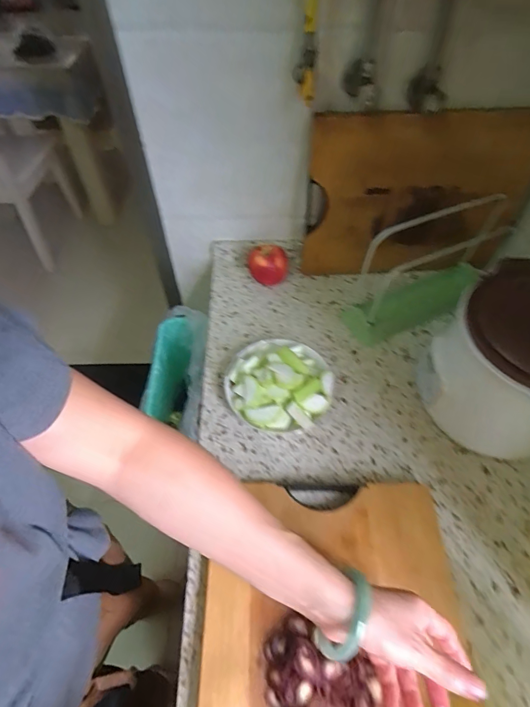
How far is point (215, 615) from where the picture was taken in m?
0.44

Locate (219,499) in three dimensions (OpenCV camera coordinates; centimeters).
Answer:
(-3.8, 12.1, 32.6)

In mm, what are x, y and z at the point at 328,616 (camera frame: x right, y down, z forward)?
(50, 207, 310)

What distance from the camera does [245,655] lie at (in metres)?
0.43

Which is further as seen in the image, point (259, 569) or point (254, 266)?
point (254, 266)

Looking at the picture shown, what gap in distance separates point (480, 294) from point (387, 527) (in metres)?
0.32

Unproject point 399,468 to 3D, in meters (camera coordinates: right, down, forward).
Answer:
(0.196, 0.167, 0.569)

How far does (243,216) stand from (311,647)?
2.221 ft

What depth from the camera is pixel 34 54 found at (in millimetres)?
1578

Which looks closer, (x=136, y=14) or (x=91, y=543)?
(x=91, y=543)

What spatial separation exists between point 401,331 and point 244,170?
1.336 ft

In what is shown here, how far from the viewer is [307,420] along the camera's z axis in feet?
1.89

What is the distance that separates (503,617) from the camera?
46.5 centimetres

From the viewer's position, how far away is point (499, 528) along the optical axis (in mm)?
522

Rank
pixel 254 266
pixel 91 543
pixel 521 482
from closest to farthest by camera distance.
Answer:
pixel 91 543 → pixel 521 482 → pixel 254 266

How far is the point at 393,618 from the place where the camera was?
31.1cm

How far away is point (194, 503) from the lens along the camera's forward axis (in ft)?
1.06

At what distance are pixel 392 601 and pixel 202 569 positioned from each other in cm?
25.9

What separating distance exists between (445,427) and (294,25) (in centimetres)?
57.2

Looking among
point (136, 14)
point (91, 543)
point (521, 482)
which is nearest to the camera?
point (91, 543)

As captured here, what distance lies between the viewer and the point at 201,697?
0.41 m

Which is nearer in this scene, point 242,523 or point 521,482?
point 242,523

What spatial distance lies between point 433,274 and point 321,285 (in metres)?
0.23
